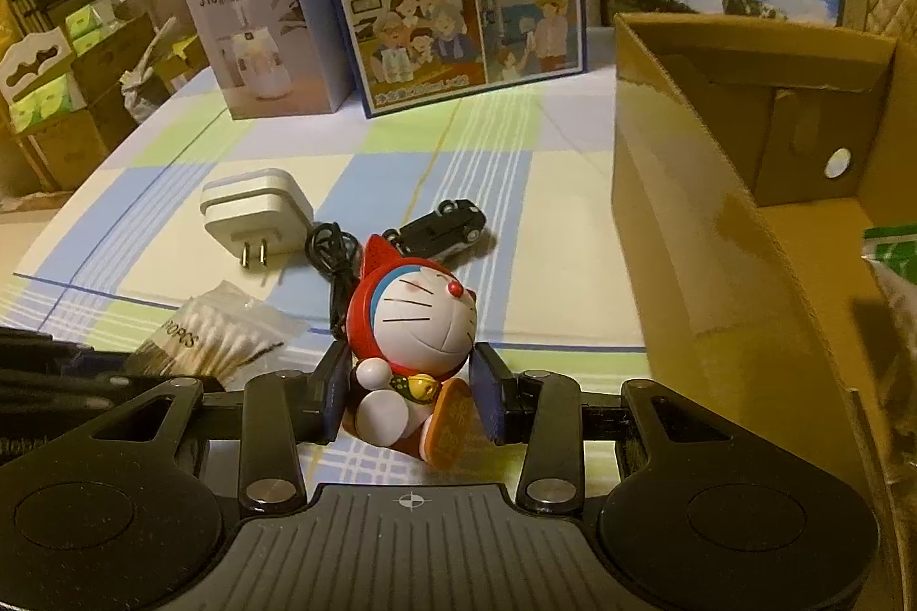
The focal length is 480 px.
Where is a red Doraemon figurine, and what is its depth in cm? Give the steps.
Location: (409, 311)
Opposite edges: (406, 452), (413, 258)
Span in pixels = √((413 - 406)² + (452 - 258)²) = 194 px
True span ≈ 5.7 cm
Depth = focal length × true span / span in pixels = 480 × 5.7 / 194 = 14.1 cm
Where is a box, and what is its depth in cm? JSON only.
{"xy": [260, 6], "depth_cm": 38.6}
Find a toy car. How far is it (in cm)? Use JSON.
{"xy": [448, 230], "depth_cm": 27.3}
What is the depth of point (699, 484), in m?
0.052
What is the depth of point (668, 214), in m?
0.161
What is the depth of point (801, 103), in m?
0.203
